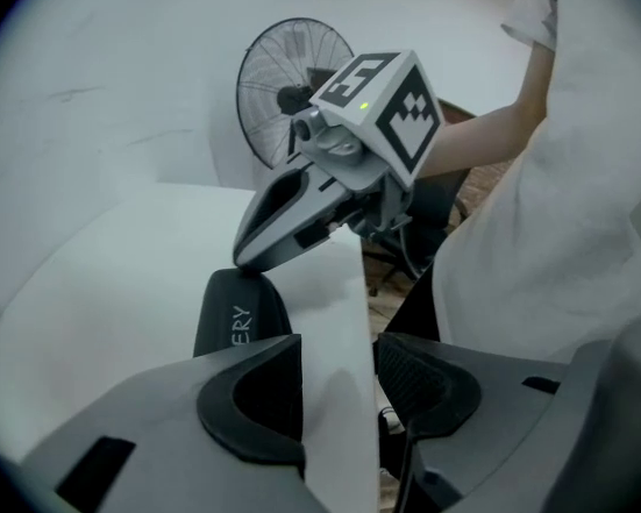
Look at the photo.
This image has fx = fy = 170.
Tell me the distance from the viewpoint to point (431, 128). Use cm. Reply in plain English. Point (431, 128) sits 9.1 centimeters from the camera.
What's the straight distance from point (431, 142) over to point (431, 128), in cm? Reply in plain English. As the crow flies, point (431, 142) to point (431, 128) is 1.0 centimeters.
Along the viewing direction, how far away is point (261, 97), in cm? Reply in plain English. The distance between the lens and point (261, 97) is 56.0 centimeters.
Depth estimate for point (265, 137), please. Use cm. Reply in plain English. The distance from the camera to point (265, 137) is 68.2 centimeters.
does the camera sit more than 20 centimeters from point (317, 391)
Return a boolean. False
Taking 40 centimeters as the threshold, is point (219, 248) beyond it from the camera? Return a boolean. False
